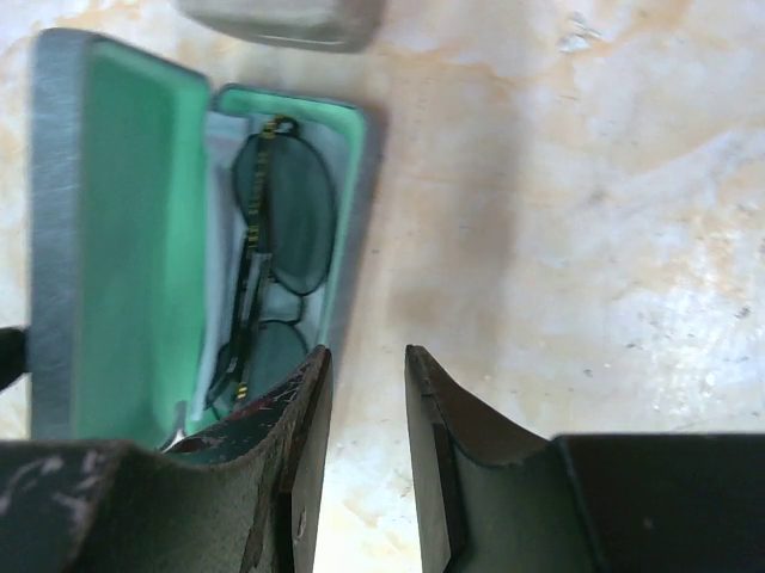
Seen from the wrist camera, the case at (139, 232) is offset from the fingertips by 8 centimetres left.
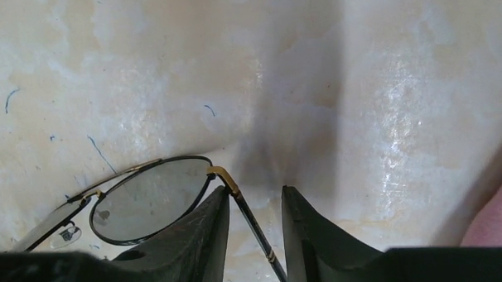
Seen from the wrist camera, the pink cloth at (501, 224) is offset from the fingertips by 10 centimetres right.
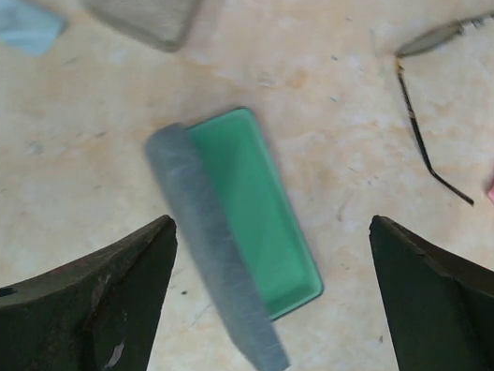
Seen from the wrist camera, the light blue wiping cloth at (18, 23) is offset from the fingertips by 17 centimetres left.
